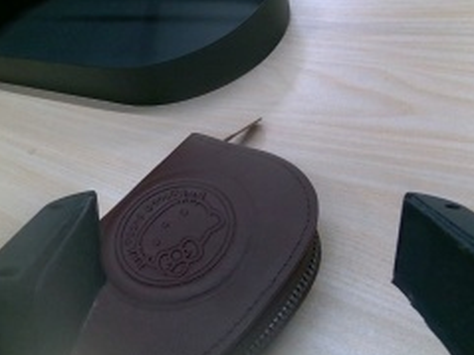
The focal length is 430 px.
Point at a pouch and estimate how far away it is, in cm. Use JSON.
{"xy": [209, 270], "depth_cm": 15.1}
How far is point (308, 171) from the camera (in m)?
0.201
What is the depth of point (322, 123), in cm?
21.7
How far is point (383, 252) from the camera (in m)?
0.166
